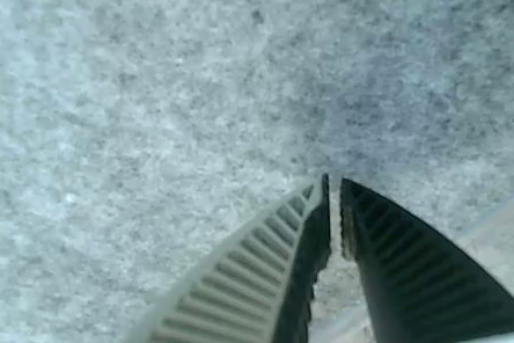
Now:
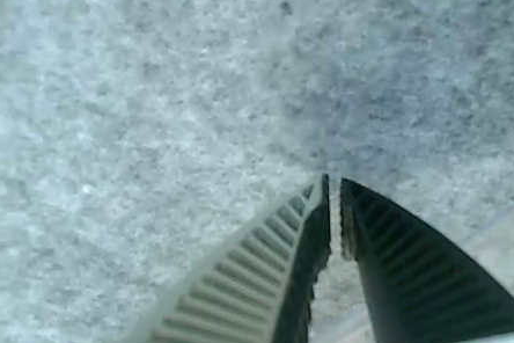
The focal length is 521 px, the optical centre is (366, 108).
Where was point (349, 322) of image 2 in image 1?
[337, 325]
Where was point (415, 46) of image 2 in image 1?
[388, 52]
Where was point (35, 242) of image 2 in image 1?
[23, 251]
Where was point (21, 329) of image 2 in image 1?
[14, 336]
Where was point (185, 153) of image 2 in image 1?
[166, 161]
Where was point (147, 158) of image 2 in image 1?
[128, 166]
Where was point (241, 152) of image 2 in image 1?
[221, 159]
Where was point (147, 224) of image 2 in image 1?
[132, 231]
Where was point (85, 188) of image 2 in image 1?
[68, 197]
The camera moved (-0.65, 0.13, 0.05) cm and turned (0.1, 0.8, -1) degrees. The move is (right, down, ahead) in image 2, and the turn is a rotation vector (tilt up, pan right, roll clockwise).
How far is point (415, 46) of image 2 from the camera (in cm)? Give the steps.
In image 1: (388, 52)
Lens distortion: small
Corrected for the turn = (388, 52) rotated by (-0.1, -0.8, 1) degrees = (382, 53)
Shift in x = 382 - 415 = -33 px
Pixels from centre = 382 - 366 = 16 px
Depth = (focal length · move right - pixels from centre · move ahead) / shift = (521 · (-0.65) - 16 · 0.05) / (-33) = (-338.65 - 0.8) / (-33) = -339.45 / (-33) = 10.3 cm
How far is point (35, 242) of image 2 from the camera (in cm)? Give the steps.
In image 1: (23, 251)
Lens distortion: small
Corrected for the turn = (23, 251) rotated by (-0.1, -0.8, 1) degrees = (10, 247)
Shift in x = 10 - 35 = -25 px
Pixels from centre = 10 - 366 = -356 px
Depth = (focal length · move right - pixels from centre · move ahead) / shift = (521 · (-0.65) - (-356) · 0.05) / (-25) = (-338.65 - (-17.8)) / (-25) = -320.85 / (-25) = 12.8 cm
